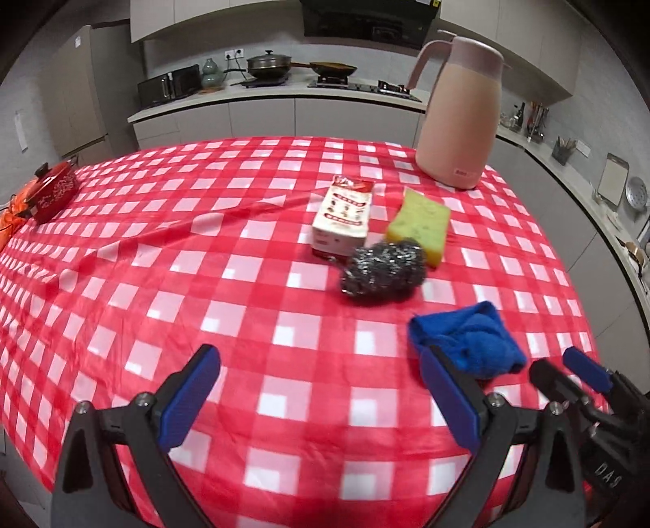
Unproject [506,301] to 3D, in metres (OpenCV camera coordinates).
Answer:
(0.205, 0.026, 0.211)

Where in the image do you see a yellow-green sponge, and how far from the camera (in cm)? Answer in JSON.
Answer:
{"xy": [419, 223], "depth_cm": 24.7}

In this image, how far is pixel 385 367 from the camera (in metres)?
0.172

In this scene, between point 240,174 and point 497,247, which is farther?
point 240,174

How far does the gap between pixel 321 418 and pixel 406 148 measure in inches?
19.59

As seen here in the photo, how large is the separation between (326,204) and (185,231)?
16.0cm

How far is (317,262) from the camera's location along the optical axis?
0.235 meters

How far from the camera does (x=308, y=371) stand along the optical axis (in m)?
0.170

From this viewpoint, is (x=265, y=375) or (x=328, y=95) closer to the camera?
(x=265, y=375)

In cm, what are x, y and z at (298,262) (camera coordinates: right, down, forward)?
(-1.7, -1.3, 23.5)

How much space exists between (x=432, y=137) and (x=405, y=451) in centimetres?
40.7

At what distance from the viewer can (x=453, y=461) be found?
122mm

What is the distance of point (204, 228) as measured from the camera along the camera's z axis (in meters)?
0.258

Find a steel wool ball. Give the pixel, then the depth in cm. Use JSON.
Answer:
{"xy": [384, 270], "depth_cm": 18.8}

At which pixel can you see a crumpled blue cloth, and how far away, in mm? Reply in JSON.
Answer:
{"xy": [467, 341], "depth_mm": 148}

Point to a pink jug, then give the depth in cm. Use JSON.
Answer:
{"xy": [459, 114], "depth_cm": 26.0}

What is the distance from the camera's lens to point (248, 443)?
0.439 ft

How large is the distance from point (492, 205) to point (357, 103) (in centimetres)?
125.0

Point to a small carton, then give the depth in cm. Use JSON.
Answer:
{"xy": [343, 219], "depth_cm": 23.0}

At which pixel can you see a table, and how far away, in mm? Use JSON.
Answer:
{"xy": [163, 252], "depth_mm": 239}

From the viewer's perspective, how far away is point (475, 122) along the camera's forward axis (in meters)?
0.256

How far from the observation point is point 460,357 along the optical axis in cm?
14.3

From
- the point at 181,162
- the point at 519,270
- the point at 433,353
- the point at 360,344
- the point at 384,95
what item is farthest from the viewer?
the point at 384,95
